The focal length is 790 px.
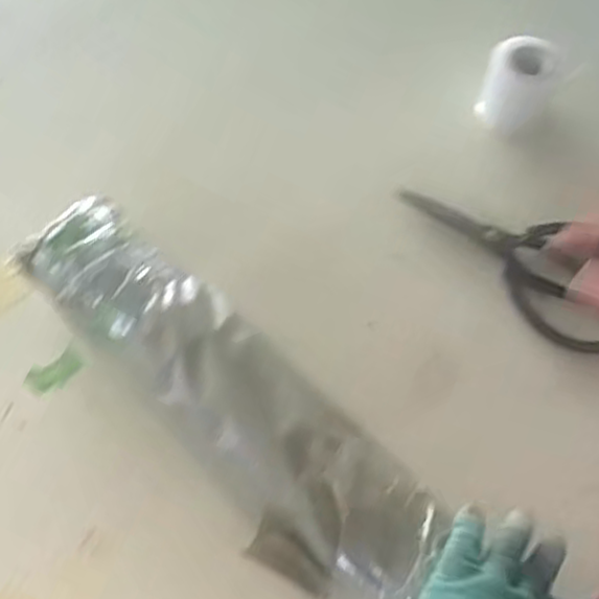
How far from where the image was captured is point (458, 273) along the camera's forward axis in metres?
0.663

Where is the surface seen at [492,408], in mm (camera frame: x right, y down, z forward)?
(148, 83, 605)

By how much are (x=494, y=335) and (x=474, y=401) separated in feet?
0.193

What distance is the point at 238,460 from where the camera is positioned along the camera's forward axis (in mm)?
517

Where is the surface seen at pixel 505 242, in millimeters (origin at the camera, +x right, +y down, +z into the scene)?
(174, -49, 668)

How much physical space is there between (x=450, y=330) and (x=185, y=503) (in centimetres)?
25.1

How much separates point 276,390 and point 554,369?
0.227 meters

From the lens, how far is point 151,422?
57.6 cm

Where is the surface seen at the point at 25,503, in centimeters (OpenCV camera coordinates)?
(-19.9, 14.8, 56.8)

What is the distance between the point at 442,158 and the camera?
1.090 metres

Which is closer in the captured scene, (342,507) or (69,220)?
(342,507)

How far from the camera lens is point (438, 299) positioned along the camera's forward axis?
65.3cm

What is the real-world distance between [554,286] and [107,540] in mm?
399

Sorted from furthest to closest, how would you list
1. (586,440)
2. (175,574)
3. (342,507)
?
(586,440), (175,574), (342,507)

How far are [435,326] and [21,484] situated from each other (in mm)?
342

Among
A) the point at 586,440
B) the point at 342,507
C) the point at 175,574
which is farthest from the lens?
the point at 586,440

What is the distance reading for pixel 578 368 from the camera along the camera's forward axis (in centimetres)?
61.5

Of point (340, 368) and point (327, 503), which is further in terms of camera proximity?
point (340, 368)

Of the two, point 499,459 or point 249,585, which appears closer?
point 249,585

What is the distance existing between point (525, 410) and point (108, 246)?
1.112 ft

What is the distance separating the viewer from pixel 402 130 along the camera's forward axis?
1136 mm

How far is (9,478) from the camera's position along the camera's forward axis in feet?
1.894

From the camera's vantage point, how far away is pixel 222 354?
0.544 m
